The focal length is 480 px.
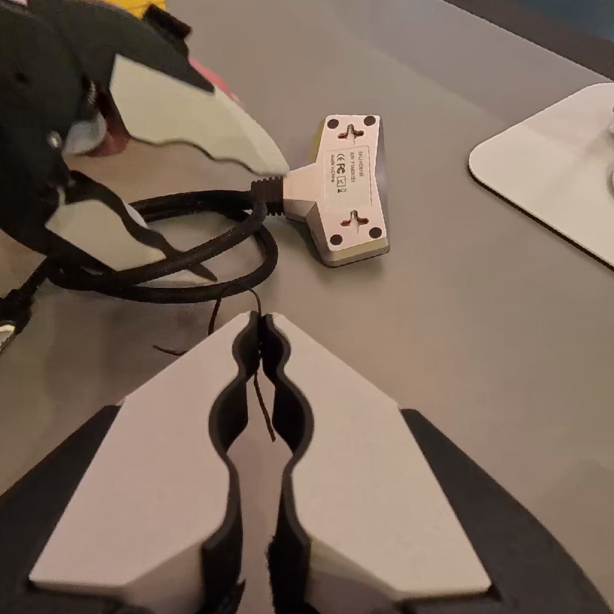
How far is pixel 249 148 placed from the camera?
22.9cm

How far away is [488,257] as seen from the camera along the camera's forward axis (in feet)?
1.007

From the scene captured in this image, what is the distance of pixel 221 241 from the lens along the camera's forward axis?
0.827ft

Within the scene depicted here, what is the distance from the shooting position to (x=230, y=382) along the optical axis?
0.100 meters

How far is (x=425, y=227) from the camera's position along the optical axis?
0.324m

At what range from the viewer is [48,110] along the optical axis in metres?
0.186

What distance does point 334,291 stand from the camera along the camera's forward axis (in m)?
0.289

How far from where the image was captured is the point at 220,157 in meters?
0.226

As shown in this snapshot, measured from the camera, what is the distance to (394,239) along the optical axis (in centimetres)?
31.7
